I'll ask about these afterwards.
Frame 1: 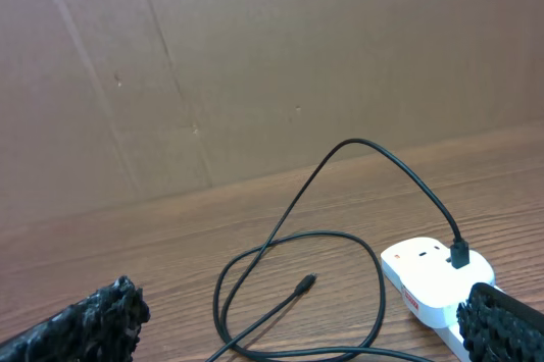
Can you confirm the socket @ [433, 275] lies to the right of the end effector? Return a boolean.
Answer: True
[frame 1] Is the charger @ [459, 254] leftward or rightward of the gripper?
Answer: Right
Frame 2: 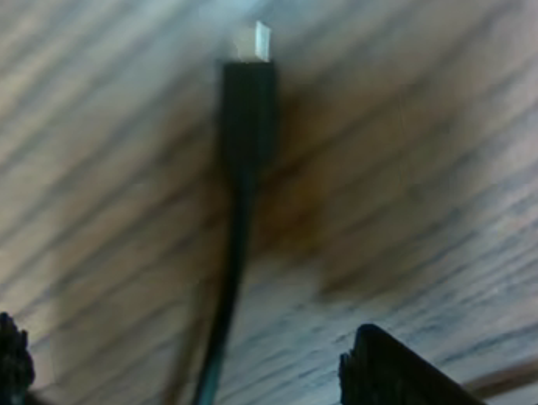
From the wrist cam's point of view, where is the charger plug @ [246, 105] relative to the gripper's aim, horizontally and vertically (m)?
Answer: 0.011 m to the right and 0.039 m up
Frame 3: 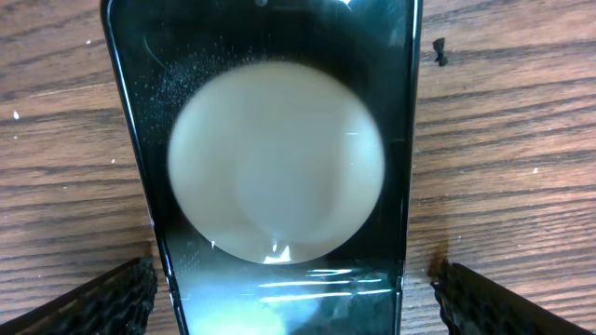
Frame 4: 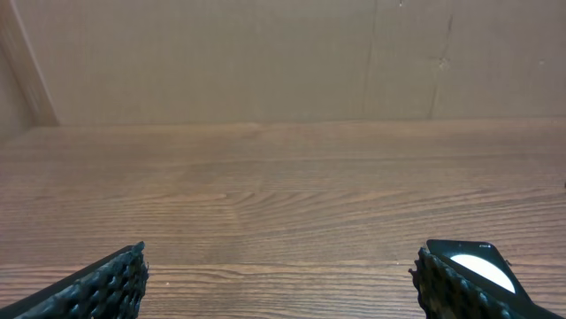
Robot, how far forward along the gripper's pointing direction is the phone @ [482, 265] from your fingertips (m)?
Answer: 0.138 m
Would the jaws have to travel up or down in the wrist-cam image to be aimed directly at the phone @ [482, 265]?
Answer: Down
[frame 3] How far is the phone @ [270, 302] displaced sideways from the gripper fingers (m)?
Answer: 0.008 m to the left
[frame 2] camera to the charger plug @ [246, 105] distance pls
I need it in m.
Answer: 0.103 m
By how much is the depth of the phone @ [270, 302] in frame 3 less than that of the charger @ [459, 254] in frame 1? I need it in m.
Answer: 0.157 m
